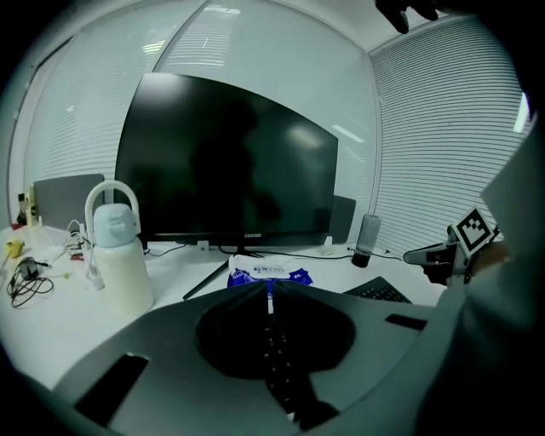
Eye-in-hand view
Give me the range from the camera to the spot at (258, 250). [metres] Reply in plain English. Along the camera's viewing axis, the spot at (258, 250) is 0.458 m out.
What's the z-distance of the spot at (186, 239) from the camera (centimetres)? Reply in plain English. Along the camera's viewing axis, the spot at (186, 239) is 23.6 cm out.
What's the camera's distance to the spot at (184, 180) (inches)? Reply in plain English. The estimated depth of the spot at (184, 180) from the camera is 8.5 in.
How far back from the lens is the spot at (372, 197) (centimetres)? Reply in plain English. In camera coordinates, the spot at (372, 197) has a depth of 69.7 cm.
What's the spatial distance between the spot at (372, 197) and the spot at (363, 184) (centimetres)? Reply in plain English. Taking depth into account, the spot at (372, 197) and the spot at (363, 184) are 13.0 cm apart.
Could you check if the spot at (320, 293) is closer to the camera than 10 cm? Yes
